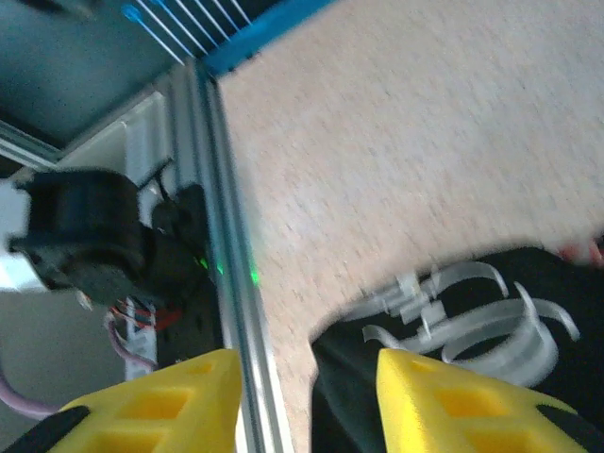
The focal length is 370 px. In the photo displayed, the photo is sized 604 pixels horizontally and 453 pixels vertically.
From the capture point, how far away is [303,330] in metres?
0.290

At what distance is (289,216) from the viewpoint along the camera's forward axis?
1.098ft

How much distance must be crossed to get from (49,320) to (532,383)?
1.656ft

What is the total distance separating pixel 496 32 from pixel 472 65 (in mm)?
34

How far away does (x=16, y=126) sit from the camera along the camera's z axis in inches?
20.87

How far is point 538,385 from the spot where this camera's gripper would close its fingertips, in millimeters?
154

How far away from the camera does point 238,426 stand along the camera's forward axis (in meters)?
0.288

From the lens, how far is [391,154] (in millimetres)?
308

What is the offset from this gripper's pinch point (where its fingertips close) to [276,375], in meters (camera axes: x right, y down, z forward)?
(-0.023, 0.079, 0.195)

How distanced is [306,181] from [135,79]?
13.45 inches

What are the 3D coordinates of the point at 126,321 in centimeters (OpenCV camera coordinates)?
(-18.6, 9.6, 38.6)

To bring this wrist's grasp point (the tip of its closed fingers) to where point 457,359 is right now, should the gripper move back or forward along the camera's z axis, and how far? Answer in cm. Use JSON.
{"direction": "forward", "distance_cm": 9.2}

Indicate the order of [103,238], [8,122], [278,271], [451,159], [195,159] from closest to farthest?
1. [103,238]
2. [451,159]
3. [278,271]
4. [195,159]
5. [8,122]

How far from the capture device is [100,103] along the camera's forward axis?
0.533 m

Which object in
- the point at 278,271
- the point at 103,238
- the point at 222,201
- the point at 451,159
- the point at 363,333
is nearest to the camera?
the point at 363,333

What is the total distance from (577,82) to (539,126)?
40 mm

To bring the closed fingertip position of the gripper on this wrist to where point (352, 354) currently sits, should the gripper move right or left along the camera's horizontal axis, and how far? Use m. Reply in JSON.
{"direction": "right", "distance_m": 0.025}

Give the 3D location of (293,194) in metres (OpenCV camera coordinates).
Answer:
(-0.009, -0.033, 0.341)

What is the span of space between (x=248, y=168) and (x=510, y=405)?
0.343 metres

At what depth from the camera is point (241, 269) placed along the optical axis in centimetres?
34.1

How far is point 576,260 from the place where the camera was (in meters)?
0.223

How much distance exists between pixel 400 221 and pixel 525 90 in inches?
5.31

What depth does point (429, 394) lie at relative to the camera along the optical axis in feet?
0.221

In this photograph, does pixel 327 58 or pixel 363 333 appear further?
pixel 327 58

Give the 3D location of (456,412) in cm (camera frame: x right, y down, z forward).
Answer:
(3.0, 3.6, 7.2)

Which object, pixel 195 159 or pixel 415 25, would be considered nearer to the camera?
pixel 415 25

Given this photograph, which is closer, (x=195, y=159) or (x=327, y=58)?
(x=327, y=58)
